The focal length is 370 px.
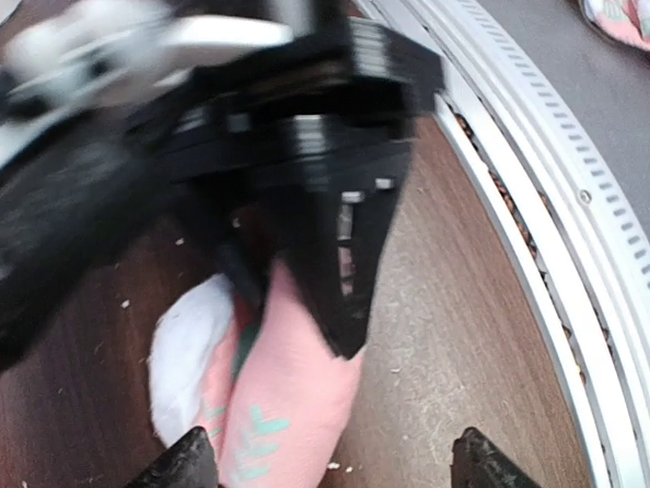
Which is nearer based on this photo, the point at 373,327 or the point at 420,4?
the point at 373,327

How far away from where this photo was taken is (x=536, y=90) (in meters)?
0.246

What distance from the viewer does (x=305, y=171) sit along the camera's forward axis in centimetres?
8.7

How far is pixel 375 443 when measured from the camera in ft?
0.475

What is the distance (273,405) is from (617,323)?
0.205 metres

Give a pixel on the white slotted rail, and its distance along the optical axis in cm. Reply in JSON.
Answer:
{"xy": [538, 216], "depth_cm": 19.9}

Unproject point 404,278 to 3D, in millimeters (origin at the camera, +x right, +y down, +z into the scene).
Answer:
(39, 17, 177)

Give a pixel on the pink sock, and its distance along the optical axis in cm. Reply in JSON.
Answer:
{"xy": [281, 413], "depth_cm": 12.2}

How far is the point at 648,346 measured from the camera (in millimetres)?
167

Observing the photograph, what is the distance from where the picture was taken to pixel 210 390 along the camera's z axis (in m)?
0.133

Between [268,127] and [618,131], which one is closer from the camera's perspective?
[268,127]

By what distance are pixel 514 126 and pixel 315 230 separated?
20.4 cm

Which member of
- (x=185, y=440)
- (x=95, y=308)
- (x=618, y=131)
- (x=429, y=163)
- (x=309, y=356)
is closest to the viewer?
(x=185, y=440)

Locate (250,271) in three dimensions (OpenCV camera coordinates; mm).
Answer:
(-29, 11, 141)

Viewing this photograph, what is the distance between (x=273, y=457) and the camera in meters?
0.119

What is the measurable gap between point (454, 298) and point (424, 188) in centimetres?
6.4

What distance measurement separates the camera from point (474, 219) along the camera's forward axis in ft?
0.639

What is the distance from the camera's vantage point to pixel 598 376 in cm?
16.0

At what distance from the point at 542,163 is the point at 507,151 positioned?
27 mm
